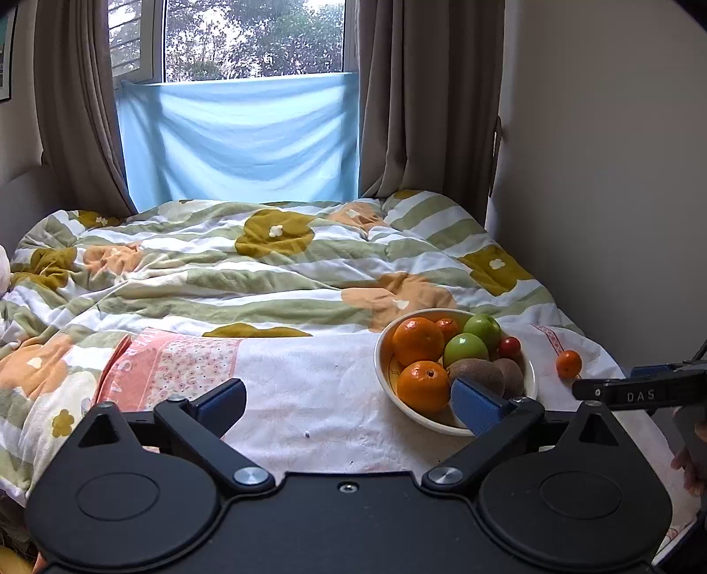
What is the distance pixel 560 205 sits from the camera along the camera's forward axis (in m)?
0.956

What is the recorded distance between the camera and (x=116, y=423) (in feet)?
0.235

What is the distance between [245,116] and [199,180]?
38.4 cm

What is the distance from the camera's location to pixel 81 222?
1.027 metres

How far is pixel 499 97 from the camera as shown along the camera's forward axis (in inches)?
44.47

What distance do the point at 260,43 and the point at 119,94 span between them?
723 millimetres

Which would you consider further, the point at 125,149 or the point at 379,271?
the point at 125,149

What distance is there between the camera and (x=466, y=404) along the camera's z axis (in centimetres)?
12.5

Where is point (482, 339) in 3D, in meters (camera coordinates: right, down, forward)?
(0.163, 0.040, 0.379)

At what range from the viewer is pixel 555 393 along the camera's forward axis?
1.190 feet

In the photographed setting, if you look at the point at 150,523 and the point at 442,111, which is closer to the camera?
the point at 150,523

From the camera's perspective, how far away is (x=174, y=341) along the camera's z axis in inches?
17.06

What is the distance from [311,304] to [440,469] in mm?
716

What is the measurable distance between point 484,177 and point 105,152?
175.2cm

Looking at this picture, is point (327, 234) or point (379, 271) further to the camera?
point (327, 234)

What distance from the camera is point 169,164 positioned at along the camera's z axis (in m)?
1.326

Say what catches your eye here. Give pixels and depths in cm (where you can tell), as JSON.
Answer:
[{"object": "flowered duvet", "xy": [265, 265], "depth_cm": 91.5}, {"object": "wall", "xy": [619, 177]}, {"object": "cream bowl", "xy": [533, 383], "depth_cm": 33.7}, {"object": "blue sheet", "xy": [239, 141], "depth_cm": 134.4}, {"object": "small orange", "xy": [568, 363], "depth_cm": 37.4}]

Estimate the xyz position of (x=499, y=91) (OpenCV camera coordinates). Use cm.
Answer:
(66.5, -95.0, 111.0)
